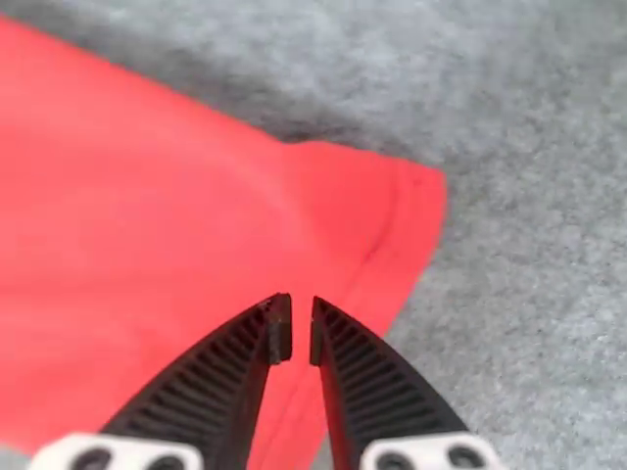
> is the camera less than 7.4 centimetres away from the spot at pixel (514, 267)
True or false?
false
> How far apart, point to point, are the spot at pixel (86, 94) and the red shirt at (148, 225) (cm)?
4 centimetres
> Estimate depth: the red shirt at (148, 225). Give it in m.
0.15 metres
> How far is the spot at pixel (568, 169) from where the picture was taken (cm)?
16 centimetres
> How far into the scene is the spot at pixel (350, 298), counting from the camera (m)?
0.16 metres
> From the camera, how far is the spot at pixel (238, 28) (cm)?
13 centimetres
